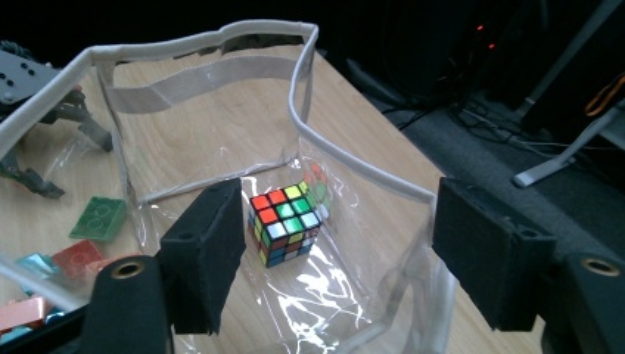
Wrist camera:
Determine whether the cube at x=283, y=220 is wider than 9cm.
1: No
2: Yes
1: No

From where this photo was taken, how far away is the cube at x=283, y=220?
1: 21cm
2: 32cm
2: 32cm

